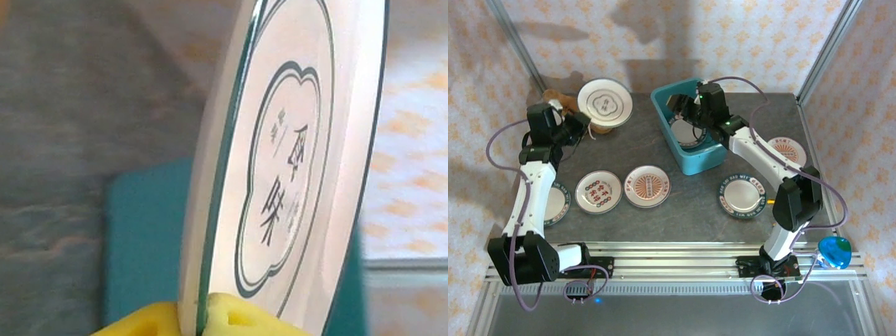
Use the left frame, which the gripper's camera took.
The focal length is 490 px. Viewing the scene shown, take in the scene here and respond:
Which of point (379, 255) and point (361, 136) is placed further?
point (379, 255)

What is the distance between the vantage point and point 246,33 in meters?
0.079

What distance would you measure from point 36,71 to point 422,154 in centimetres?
51.9

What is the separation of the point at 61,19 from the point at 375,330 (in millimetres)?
814

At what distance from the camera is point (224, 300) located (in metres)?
0.090

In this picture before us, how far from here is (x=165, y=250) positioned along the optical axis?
1.322ft

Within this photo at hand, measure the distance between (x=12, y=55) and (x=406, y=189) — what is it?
23.76 inches

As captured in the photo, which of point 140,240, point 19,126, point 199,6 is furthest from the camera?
point 199,6

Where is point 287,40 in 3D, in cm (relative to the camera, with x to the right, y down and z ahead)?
(1.8, -3.8, 14.3)

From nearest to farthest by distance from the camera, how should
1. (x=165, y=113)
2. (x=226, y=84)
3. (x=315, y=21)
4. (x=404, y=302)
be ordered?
(x=226, y=84) < (x=315, y=21) < (x=165, y=113) < (x=404, y=302)

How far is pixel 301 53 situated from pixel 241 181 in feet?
0.157

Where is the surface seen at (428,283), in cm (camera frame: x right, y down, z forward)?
(38.3, 21.5, 95.0)

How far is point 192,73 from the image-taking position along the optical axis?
2.031 ft

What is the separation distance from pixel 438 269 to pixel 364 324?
506 mm

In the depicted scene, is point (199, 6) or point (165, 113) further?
point (165, 113)

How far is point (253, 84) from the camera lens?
0.130 metres

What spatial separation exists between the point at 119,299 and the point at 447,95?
433 millimetres

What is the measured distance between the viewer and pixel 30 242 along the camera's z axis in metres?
0.387

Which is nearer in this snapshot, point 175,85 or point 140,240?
point 140,240

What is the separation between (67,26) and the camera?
44.6 centimetres

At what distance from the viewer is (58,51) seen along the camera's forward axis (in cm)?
43.3

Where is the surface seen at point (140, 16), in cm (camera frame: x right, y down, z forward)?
(-9.5, -17.3, 54.6)

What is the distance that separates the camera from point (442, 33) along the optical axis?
50.7cm
